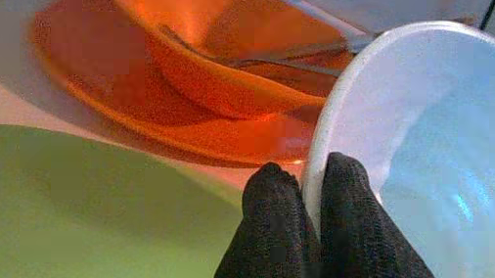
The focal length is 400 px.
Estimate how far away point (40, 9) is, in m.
0.276
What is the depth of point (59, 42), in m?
0.239
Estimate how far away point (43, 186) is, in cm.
17.6
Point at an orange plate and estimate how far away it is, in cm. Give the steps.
Location: (118, 83)
Endpoints: (36, 15), (297, 161)
Size in pixels = √((297 − 36)² + (161 − 15)²) = 299 px
True size ≈ 19.4 cm
Depth = focal length × true size ÷ size in pixels = 400 × 19.4 ÷ 299 = 26.0 cm
